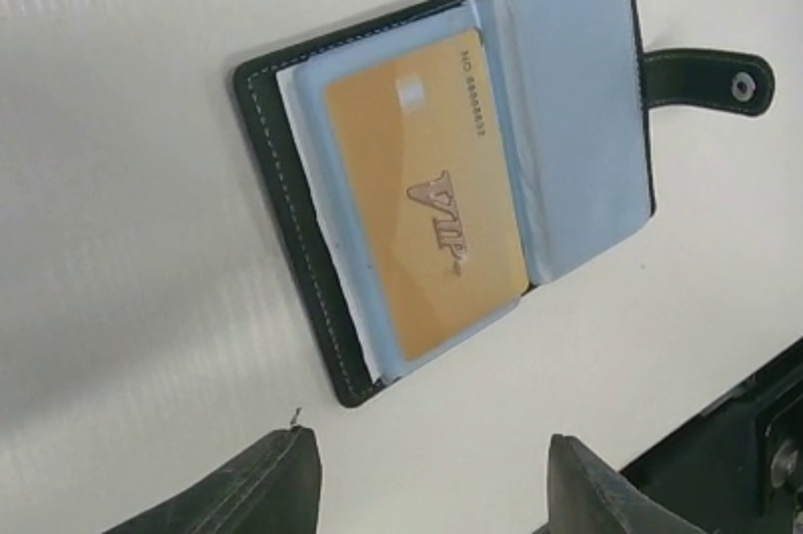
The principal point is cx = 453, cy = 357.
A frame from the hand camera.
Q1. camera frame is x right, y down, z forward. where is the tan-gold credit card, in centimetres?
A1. (-1.0, -6.6, 21.8)

